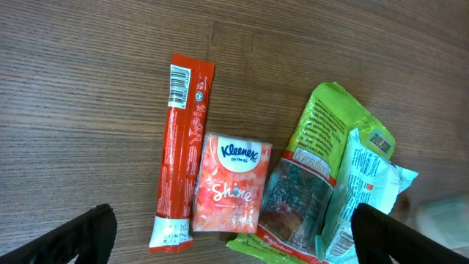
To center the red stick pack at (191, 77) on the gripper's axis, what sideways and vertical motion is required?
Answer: Left 1.3 inches / up 1.1 inches
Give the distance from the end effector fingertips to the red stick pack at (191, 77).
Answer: Roughly 4.9 inches
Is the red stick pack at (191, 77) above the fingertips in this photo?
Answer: Yes
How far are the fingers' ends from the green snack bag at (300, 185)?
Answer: Roughly 5.0 inches
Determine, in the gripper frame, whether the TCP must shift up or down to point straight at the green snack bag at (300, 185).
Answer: Down
